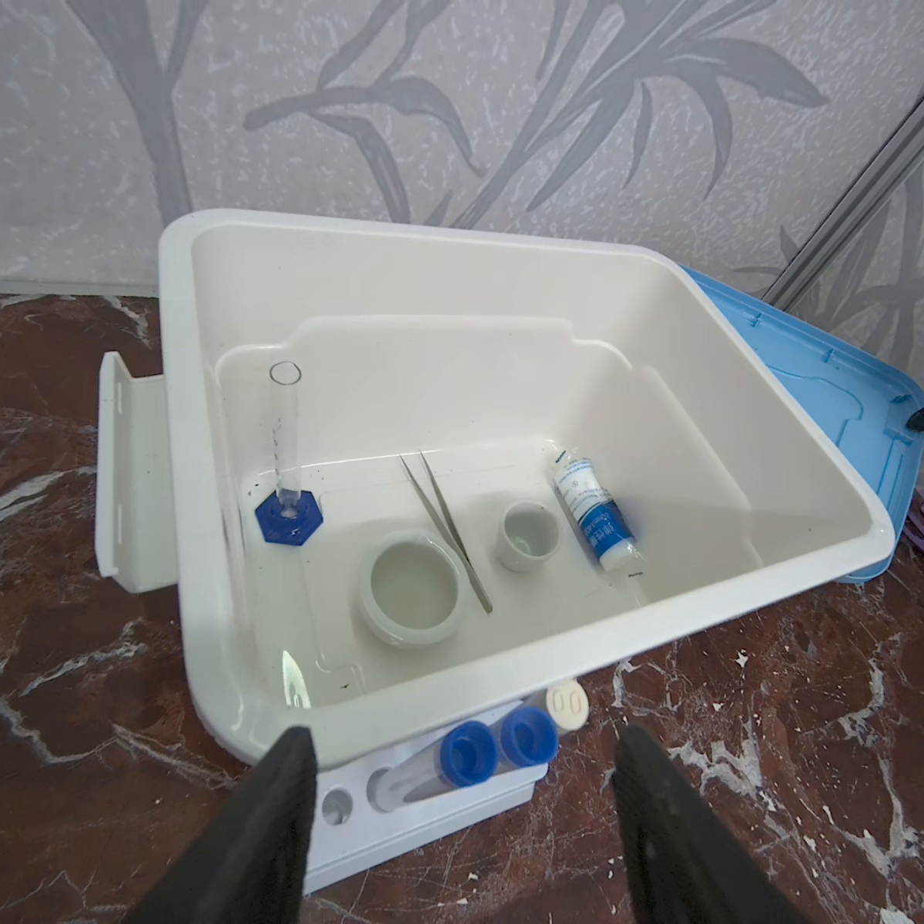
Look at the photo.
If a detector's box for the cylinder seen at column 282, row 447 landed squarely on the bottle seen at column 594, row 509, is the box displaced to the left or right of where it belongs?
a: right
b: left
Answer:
a
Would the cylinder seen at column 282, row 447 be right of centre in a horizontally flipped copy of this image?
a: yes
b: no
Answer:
a
